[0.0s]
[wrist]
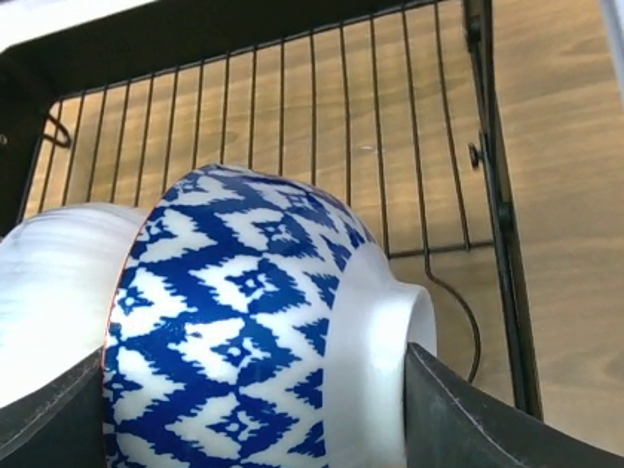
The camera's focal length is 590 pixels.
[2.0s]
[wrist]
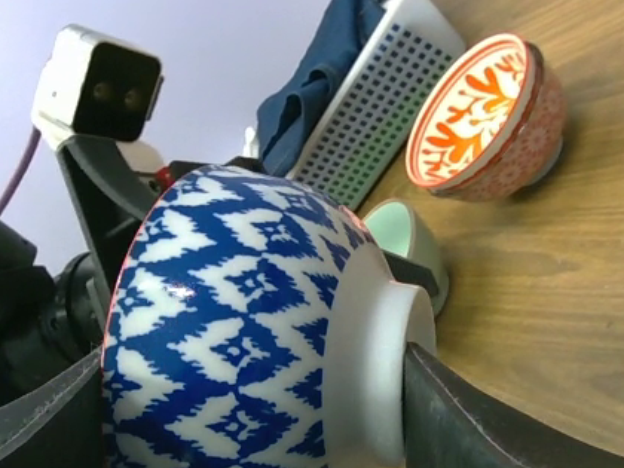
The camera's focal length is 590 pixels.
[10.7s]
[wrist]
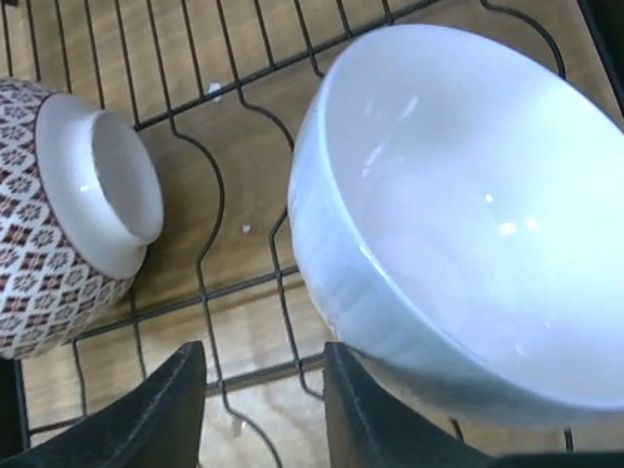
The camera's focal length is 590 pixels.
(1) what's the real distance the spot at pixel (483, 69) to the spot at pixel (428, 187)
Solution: 1.4 inches.
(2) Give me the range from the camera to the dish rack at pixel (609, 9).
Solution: 8.2 inches.
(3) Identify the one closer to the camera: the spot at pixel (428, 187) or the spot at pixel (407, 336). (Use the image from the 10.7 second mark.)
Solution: The spot at pixel (407, 336).
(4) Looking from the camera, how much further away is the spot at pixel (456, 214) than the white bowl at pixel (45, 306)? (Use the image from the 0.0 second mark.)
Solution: 4.0 inches.
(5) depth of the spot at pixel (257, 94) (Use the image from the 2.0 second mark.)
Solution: 34.6 inches.
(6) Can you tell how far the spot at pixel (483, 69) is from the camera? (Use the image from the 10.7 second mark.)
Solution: 6.5 inches.
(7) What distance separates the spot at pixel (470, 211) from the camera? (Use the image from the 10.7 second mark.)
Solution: 6.9 inches.
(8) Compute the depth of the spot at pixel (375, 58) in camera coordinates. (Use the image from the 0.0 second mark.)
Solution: 13.8 inches.
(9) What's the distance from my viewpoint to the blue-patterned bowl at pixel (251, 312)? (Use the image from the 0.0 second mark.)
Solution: 4.5 inches.
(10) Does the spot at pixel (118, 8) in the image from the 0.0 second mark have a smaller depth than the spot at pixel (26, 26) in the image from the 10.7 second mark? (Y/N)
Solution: N.
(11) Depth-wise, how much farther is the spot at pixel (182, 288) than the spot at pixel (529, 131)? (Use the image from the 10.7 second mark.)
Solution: 4.0 inches.
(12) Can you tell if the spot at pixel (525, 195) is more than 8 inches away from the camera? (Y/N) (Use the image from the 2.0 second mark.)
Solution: Y.
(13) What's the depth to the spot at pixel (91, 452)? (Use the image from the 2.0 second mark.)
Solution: 4.2 inches.
